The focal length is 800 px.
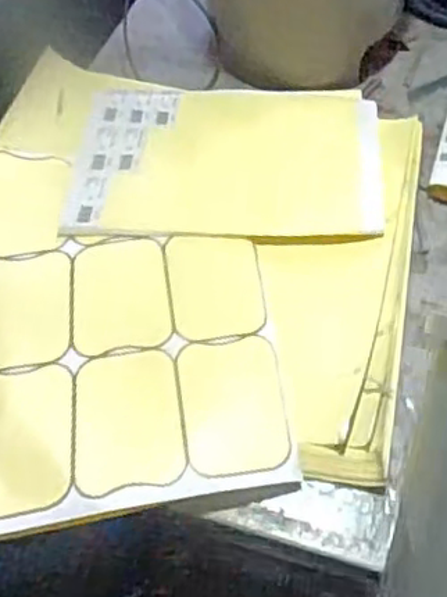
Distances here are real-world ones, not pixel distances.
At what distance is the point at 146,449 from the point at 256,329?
4.89 inches

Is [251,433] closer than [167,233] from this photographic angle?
Yes

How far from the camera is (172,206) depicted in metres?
0.70

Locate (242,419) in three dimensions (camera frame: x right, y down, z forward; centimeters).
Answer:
(1.5, 8.7, 60.1)

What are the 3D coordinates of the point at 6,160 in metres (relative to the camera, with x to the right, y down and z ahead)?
(-0.193, -0.125, 0.727)

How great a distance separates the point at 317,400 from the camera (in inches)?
23.75

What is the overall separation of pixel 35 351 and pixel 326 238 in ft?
0.83

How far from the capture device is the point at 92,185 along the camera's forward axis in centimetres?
71.7

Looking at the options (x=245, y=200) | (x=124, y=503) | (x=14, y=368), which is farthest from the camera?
(x=245, y=200)

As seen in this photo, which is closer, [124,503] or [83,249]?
[124,503]

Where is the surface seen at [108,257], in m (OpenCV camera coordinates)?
(-0.094, -0.036, 0.681)

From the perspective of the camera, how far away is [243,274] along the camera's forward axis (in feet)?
2.19

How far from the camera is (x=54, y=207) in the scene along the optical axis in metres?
0.71

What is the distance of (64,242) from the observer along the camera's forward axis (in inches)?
27.48

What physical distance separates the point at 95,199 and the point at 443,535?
1.419 feet

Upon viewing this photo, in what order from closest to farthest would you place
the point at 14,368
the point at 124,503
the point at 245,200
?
the point at 124,503 < the point at 14,368 < the point at 245,200

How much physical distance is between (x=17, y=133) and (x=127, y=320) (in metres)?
0.23

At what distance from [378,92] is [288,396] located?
0.36 meters

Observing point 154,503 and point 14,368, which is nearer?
point 154,503

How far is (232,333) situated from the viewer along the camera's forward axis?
0.64m

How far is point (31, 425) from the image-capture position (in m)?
0.60

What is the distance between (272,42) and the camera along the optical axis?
79.1cm

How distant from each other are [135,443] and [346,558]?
166mm
